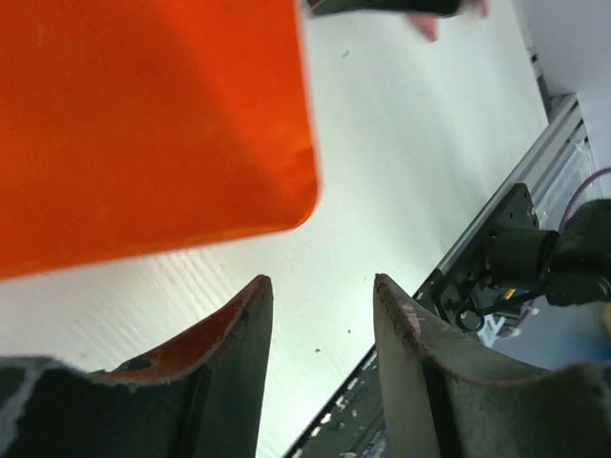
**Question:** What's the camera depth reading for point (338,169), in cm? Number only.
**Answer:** 31.5

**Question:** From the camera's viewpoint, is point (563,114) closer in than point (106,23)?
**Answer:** nope

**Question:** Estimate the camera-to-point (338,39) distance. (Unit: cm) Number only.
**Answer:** 31.2

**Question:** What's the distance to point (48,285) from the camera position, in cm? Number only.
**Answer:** 21.0

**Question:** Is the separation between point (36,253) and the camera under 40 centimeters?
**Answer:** yep

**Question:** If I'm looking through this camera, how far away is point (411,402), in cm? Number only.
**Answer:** 8.0

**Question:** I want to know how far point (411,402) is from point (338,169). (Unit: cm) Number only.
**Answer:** 24.8

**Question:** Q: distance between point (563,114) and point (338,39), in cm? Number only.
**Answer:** 39.5

